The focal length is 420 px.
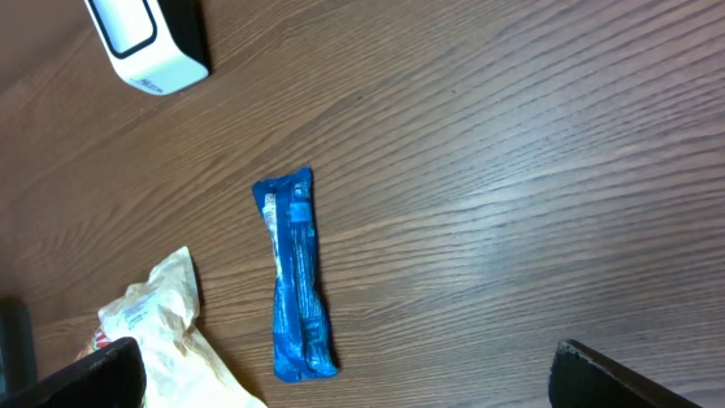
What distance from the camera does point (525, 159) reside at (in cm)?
33.0

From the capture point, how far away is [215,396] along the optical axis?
421 mm

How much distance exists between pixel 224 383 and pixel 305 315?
121 millimetres

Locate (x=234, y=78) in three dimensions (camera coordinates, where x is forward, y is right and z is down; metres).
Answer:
(0.448, -0.138, -0.135)

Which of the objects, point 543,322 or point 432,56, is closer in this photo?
point 543,322

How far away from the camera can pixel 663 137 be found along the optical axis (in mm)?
294

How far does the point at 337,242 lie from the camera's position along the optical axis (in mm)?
397

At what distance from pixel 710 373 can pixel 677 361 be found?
0.018 metres

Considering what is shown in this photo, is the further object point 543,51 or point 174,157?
point 174,157

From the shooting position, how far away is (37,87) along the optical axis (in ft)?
1.979

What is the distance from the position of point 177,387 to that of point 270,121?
295 millimetres

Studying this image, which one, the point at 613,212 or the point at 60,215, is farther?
the point at 60,215

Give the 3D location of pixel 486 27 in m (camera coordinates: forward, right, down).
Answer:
(0.341, 0.099, -0.141)

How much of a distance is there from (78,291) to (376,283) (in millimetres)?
448

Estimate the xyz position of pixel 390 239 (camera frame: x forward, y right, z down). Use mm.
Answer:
(375, 24, 32)

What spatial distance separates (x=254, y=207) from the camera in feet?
1.435

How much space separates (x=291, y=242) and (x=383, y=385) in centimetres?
15.5

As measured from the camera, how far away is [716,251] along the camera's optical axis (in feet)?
0.926

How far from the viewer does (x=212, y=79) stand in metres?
0.460

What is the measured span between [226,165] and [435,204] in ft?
0.766

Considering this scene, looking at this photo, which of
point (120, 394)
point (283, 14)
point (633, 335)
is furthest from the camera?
point (283, 14)

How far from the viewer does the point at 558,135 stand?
0.320 meters

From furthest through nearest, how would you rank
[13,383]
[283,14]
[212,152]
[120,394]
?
[13,383] > [212,152] > [283,14] > [120,394]
